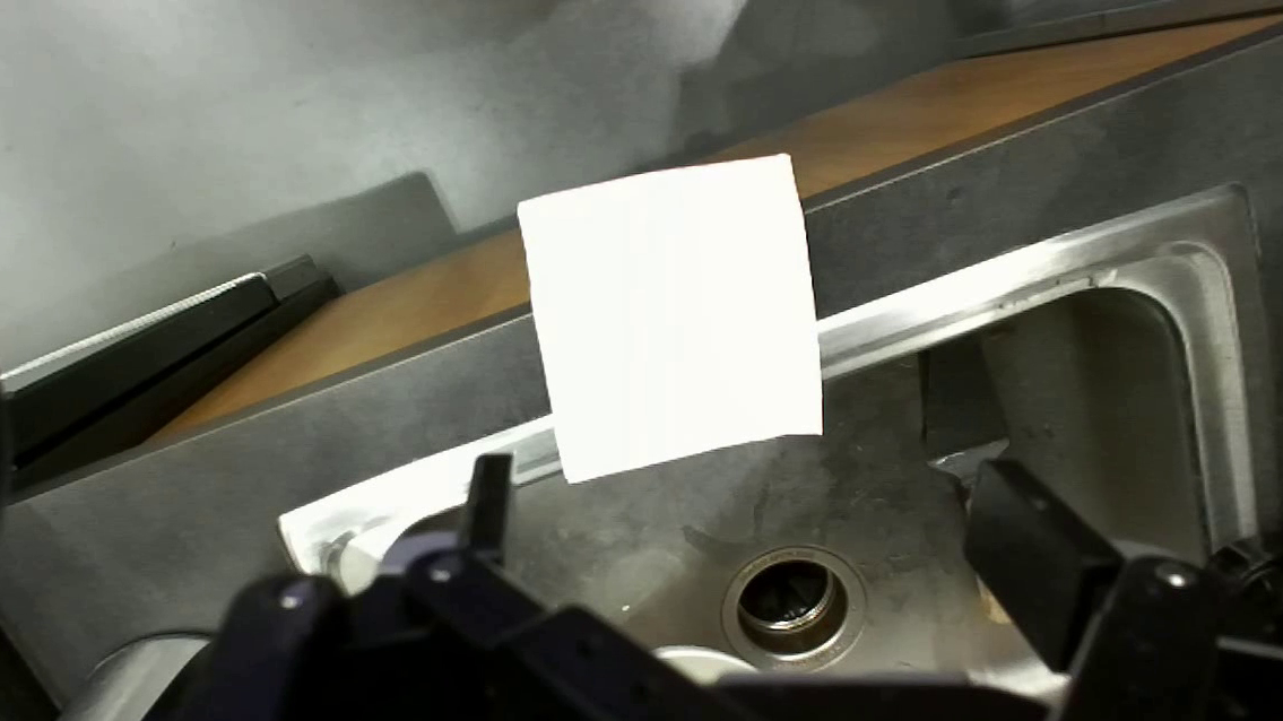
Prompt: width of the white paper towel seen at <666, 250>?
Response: 5.6 in.

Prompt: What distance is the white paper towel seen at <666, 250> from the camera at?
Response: 16.7 in.

